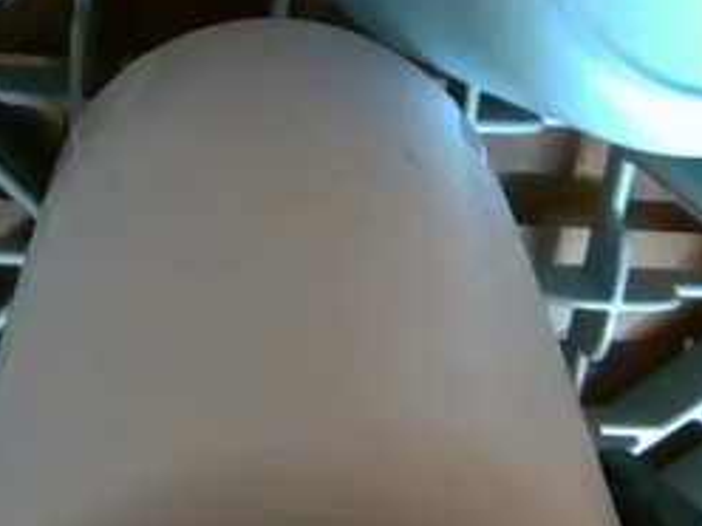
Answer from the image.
Tell me the distance between the camera and point <100, 77>. Roughly is fine. 18 centimetres
distance from point <7, 493> to point <581, 445>? Roughly is fine. 5 centimetres
Point <7, 493> or point <309, 196>, which one's closer? Point <7, 493>
i need the depth for point <581, 445>
Roughly is fine. 9 centimetres
Would point <131, 337> be more than 20 centimetres from the camera in this shot? True or false? False
